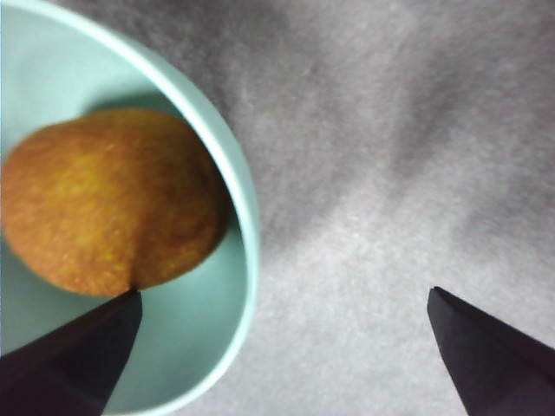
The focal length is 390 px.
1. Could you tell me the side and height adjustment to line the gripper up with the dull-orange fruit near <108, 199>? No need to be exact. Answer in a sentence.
The sideways and vertical offset from the gripper's axis to the dull-orange fruit near <108, 199> is 5 centimeters left and 4 centimeters up.
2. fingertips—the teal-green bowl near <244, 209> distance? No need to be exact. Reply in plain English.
Distance from the fingertips to the teal-green bowl near <244, 209>: 5 centimeters.
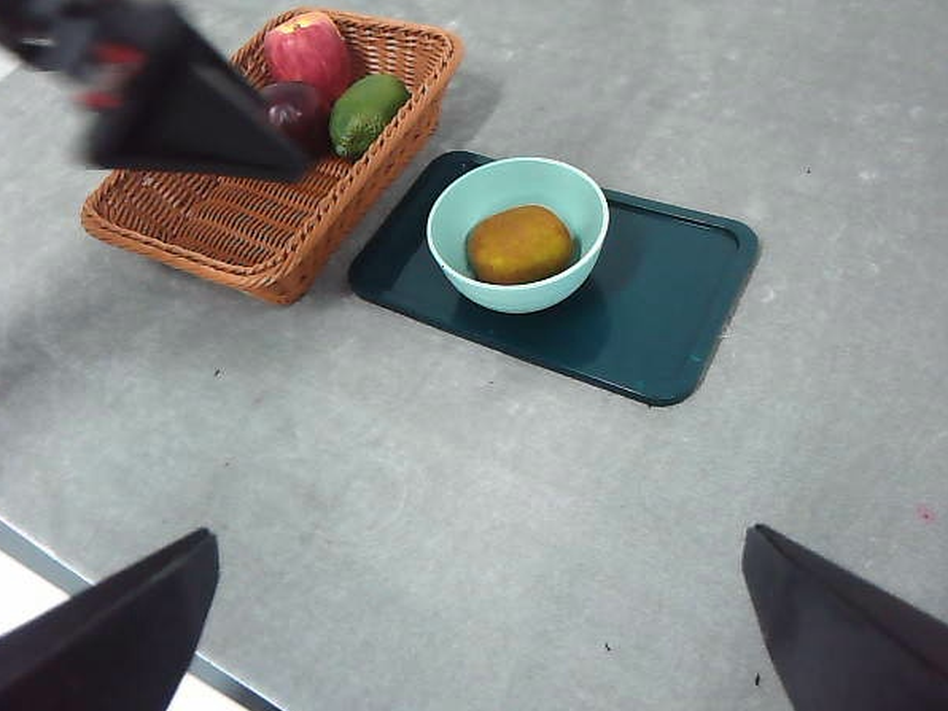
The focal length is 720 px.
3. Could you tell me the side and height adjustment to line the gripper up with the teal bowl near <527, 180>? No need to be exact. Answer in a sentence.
The sideways and vertical offset from the gripper's axis to the teal bowl is 3 centimeters right and 2 centimeters up.
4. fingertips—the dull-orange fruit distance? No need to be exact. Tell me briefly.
Distance from the fingertips to the dull-orange fruit: 37 centimeters.
